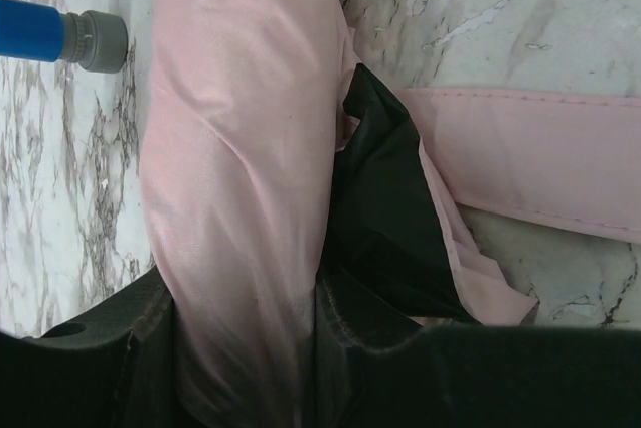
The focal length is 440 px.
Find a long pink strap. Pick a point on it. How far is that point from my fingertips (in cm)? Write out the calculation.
Where the fingertips would meet: pixel (254, 246), depth ≈ 14.9 cm
Long pink strap: pixel (578, 163), depth ≈ 9.9 cm
Ahead = object depth - fingertip depth = 9.9 - 14.9 = -5.0 cm
Right of the fingertips ≈ 7.7 cm
Down from the fingertips ≈ -2.5 cm
Total distance = √(ahead² + right² + down²) = √((-5.0)² + 7.7² + (-2.5)²) = 9.5 cm
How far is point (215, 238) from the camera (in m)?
0.096
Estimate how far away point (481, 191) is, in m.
0.115
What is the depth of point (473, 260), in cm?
11.3
